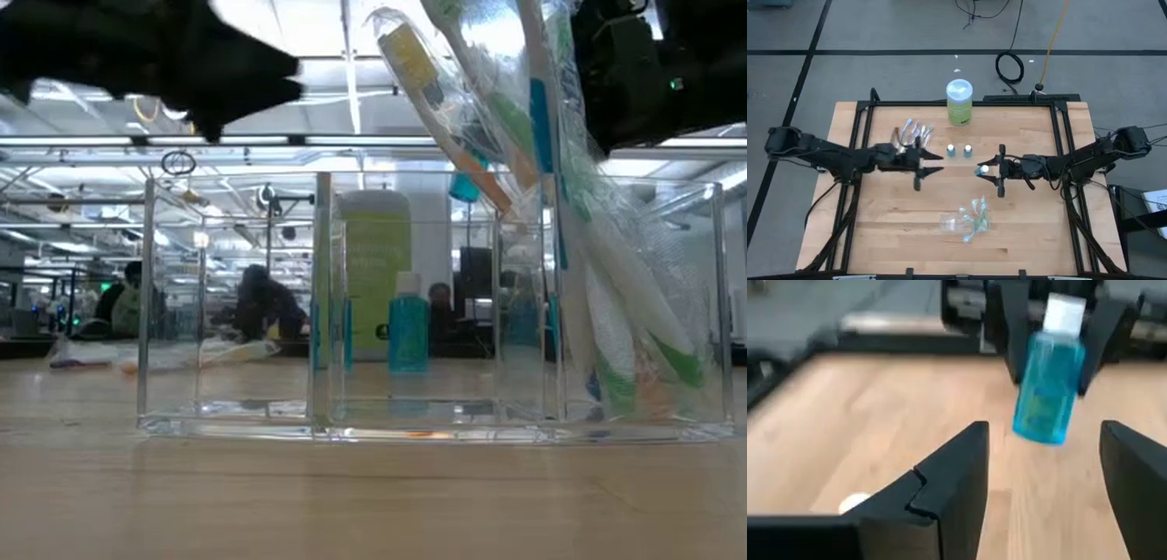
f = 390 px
How far is the white cap at x=1064, y=315 from where the fingertips are?

13.4 cm.

